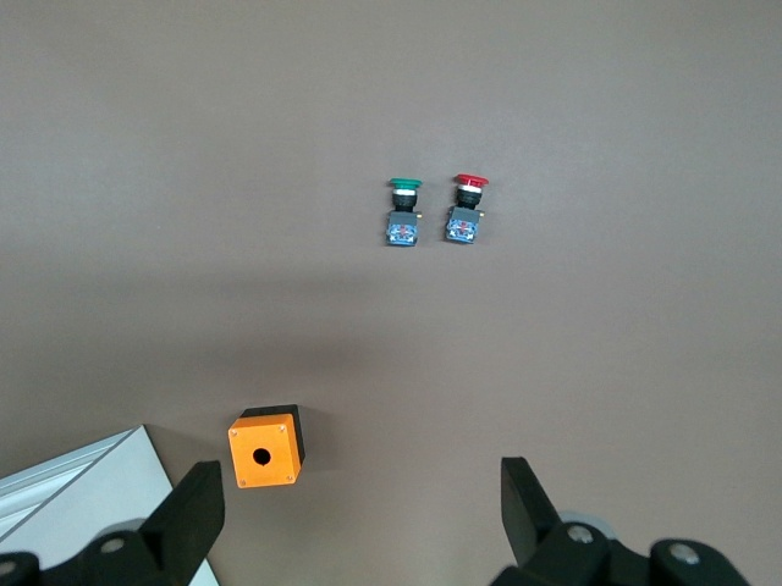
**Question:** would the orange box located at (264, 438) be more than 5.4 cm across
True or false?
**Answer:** true

